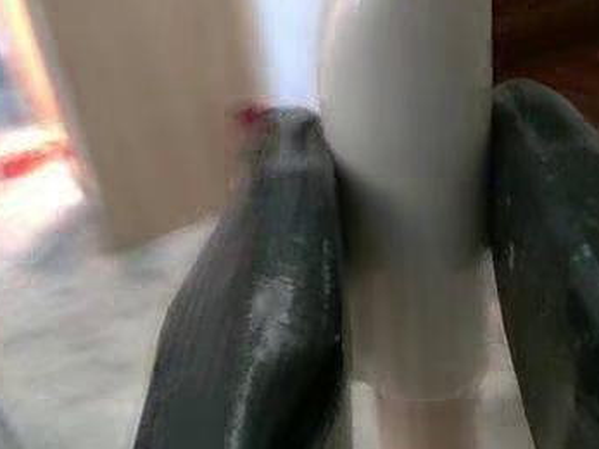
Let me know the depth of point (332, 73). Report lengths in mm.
78 millimeters from the camera.

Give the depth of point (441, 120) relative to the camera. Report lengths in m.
That's 0.077 meters.

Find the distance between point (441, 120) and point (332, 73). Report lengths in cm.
Just about 1.3 centimeters.

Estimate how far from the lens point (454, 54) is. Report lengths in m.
0.074 meters from the camera.

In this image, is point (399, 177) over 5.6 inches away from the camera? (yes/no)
No.

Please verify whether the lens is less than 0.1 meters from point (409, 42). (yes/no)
Yes.

